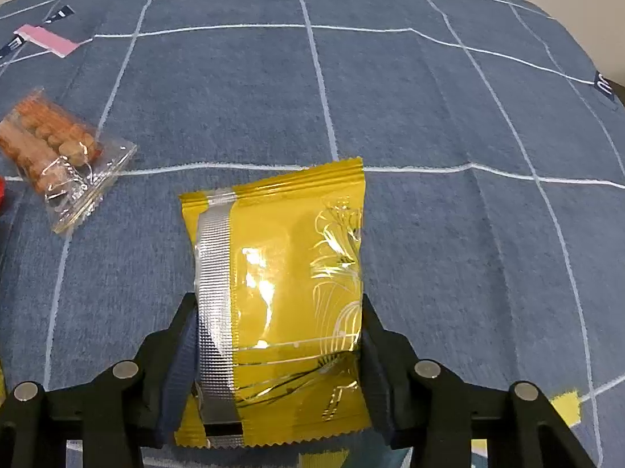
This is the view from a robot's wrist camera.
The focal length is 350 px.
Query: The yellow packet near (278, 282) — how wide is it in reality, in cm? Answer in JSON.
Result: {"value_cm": 5.0}
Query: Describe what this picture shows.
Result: A black two-fingered gripper is around a shiny yellow packet on a blue cloth with a grid of white lines, with a clear packet of brownish pieces off to the left.
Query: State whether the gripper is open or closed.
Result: The gripper's fingers are apart, with one on each side of the yellow packet.
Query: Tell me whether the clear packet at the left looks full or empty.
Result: The clear packet has small brownish pieces inside, so it isn't empty.
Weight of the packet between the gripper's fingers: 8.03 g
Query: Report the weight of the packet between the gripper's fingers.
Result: The packet between the fingers weighs 8.03 g.
